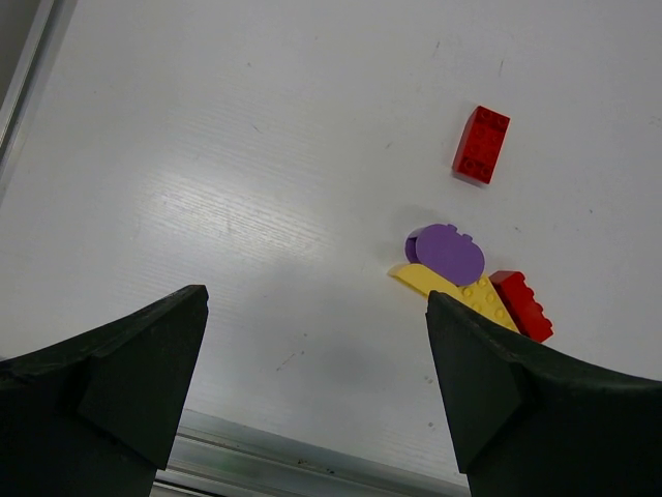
What size is the red brick at (x=481, y=144) along its longest edge in cm? Tell me briefly.
Around 6.2 cm long.

Judging by the image, how wide do you think the red brick at (x=481, y=144) is in cm? Tell me briefly.
Around 3.6 cm across.

Please give distance of the red brick at (x=481, y=144) from the rail strip at (x=259, y=456). Report lengths in cm. Tell me briefly.
Roughly 33.2 cm in a straight line.

